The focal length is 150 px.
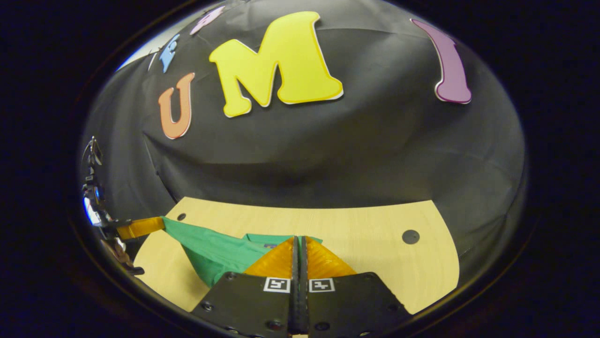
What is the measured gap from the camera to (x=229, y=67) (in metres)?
0.276

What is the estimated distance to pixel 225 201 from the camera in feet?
2.127

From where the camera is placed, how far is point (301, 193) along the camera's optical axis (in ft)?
1.594

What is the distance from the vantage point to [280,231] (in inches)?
15.53

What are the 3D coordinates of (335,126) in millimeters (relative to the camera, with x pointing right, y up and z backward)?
(78, 116, -317)

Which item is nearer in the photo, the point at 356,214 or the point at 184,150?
the point at 356,214

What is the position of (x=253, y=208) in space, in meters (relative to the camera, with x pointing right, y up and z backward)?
(-0.167, -0.141, -0.498)

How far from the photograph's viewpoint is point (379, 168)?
356 mm

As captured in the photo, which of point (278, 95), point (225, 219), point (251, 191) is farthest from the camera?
point (251, 191)

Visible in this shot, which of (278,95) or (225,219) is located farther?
(225,219)

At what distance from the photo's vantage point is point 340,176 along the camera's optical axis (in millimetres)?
405

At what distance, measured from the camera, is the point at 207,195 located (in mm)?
672

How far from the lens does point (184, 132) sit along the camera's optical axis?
1.456 feet

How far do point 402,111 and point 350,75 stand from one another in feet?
0.455

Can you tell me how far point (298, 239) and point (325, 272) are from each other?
0.189 ft

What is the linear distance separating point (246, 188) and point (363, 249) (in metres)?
0.460

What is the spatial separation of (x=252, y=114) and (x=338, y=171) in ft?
0.942

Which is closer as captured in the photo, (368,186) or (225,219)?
(368,186)

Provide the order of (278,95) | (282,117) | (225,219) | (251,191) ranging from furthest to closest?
1. (251,191)
2. (225,219)
3. (282,117)
4. (278,95)

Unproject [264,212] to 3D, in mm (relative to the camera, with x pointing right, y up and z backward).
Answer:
(-121, -150, -472)

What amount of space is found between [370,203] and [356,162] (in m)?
0.179

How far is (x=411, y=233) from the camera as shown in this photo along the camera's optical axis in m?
0.292

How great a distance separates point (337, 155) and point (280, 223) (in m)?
0.276
